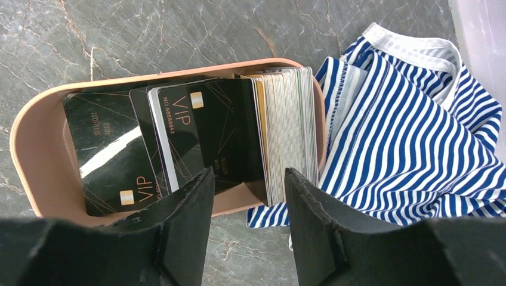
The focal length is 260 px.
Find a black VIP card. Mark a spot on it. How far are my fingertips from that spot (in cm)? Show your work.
Where the fingertips would meet: at (248, 172), depth: about 15.0 cm
Black VIP card: at (122, 189), depth: about 18.3 cm
Forward = object depth - fingertip depth = 18.3 - 15.0 = 3.3 cm
Right of the fingertips: about -9.1 cm
Down from the fingertips: about 1.6 cm
Straight-line distance = sqrt(forward^2 + right^2 + down^2) = sqrt(3.3^2 + (-9.1)^2 + 1.6^2) = 9.8 cm
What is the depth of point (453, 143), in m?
0.234
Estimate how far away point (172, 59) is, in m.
0.188
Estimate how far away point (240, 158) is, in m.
0.202
